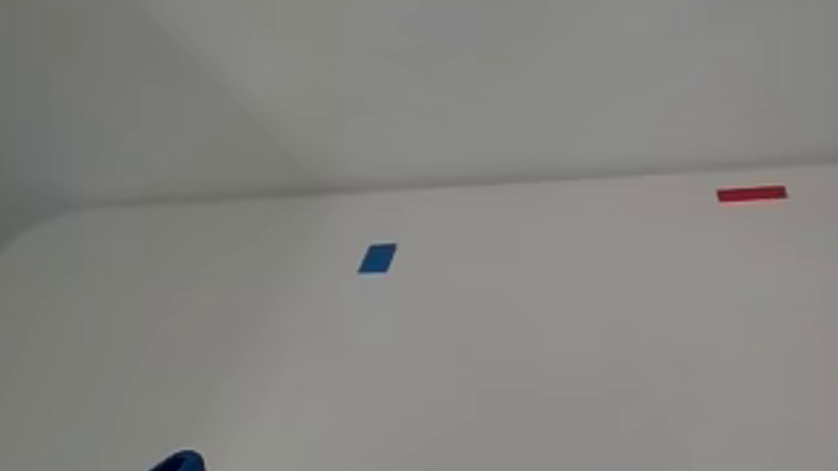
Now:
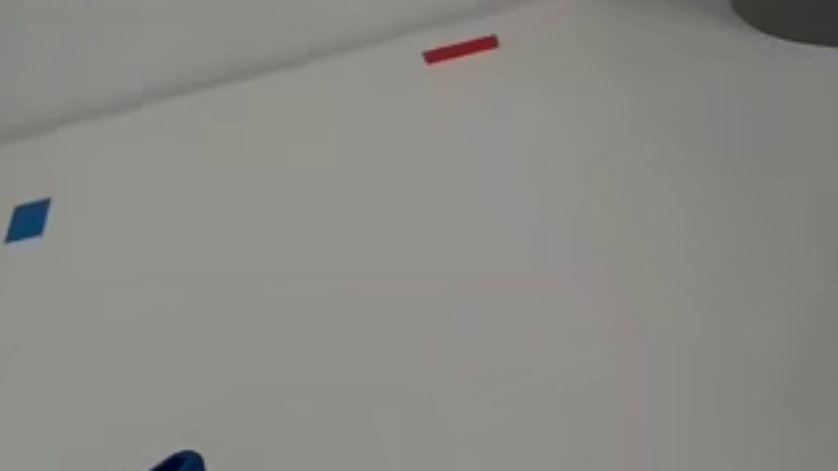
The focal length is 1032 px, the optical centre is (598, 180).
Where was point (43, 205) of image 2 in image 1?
[391, 248]
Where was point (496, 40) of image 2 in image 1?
[784, 191]
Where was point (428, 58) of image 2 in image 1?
[720, 196]
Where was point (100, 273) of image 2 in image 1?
[425, 314]
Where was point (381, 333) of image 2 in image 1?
[633, 421]
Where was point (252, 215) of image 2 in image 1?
[550, 297]
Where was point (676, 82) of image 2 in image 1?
out of view
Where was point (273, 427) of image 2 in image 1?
out of view
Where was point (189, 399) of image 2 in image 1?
[474, 432]
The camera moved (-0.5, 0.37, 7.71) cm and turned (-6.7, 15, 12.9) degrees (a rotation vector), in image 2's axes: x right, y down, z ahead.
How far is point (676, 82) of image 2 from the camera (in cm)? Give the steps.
Same point in image 1: out of view, so can't triangulate
Depth by eye: about 54.5 cm
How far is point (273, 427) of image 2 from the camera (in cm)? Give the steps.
Same point in image 1: out of view, so can't triangulate
Depth by eye: about 36.8 cm
